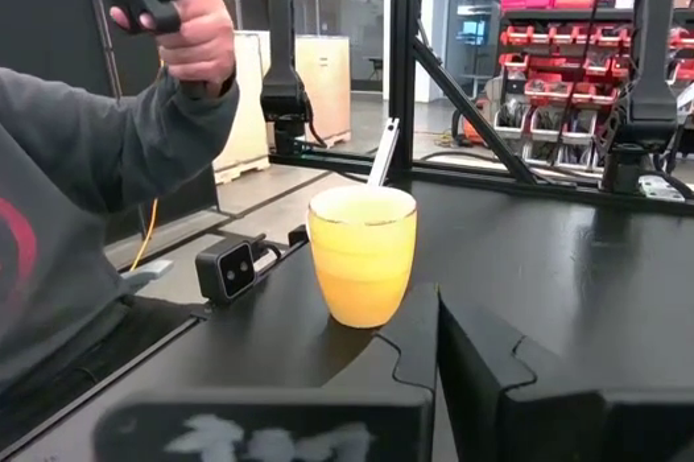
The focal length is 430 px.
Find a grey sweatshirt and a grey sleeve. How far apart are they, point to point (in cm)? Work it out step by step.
Grey sweatshirt: pixel (78, 156), depth ≈ 52.0 cm
Grey sleeve: pixel (119, 151), depth ≈ 53.4 cm
Difference across the image ≈ 4.3 cm
Depth difference = 53.4 - 52.0 = 1.4 cm
Distance = sqrt(difference across the image^2 + depth difference^2) = sqrt(4.3^2 + 1.4^2) = 4.5 cm
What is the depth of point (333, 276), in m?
0.330
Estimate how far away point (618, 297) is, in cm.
41.2
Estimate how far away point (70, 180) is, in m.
0.532
